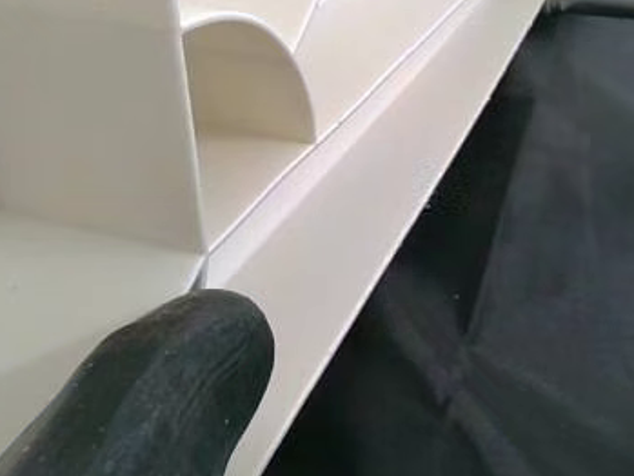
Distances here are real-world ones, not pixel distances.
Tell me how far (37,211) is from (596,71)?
335mm

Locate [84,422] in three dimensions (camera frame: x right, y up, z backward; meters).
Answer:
(-0.020, -0.016, -0.067)

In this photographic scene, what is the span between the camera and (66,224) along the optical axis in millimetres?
112

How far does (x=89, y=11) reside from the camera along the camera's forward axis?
9.0 centimetres

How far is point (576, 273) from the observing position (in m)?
0.22

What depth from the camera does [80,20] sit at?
0.09m

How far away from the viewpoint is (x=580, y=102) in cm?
33.4

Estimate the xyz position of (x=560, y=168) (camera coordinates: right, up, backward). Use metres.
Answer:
(0.094, 0.027, -0.275)

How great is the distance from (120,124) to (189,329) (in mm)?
32

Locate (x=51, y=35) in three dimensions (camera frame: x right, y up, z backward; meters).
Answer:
(-0.032, 0.025, -0.094)

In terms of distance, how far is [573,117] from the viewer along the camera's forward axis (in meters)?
0.32

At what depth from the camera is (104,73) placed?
0.312 ft

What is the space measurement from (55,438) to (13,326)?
0.139ft

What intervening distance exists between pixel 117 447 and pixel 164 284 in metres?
0.04

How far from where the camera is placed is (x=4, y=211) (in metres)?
0.11

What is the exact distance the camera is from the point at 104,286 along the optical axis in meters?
0.11
